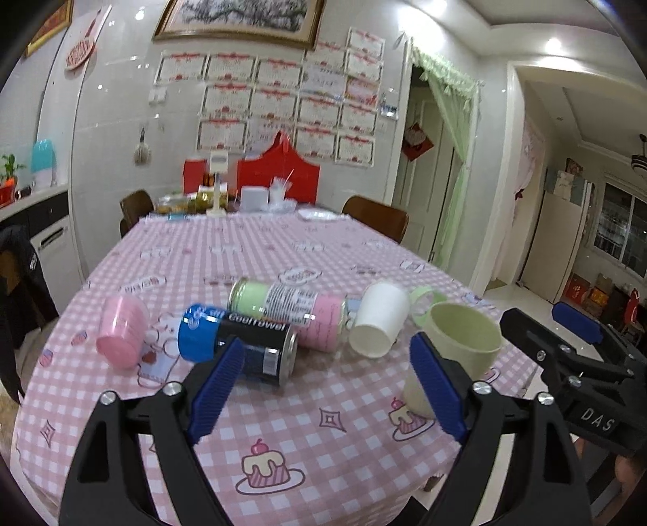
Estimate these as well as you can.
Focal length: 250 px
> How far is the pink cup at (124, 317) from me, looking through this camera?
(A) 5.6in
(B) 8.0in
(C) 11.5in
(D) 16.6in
B
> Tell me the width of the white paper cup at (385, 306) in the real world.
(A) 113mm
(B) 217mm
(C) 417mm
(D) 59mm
D
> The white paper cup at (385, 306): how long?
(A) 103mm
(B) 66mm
A
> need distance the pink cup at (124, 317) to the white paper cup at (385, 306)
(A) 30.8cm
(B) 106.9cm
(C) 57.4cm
A
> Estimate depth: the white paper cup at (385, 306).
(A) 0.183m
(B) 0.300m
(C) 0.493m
B
